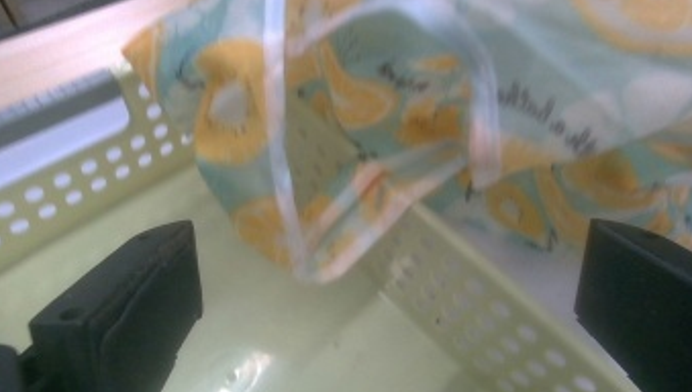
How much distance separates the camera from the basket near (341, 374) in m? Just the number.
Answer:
0.239
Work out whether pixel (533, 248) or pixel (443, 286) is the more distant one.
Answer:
pixel (533, 248)
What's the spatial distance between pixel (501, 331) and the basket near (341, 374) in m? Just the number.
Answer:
0.089
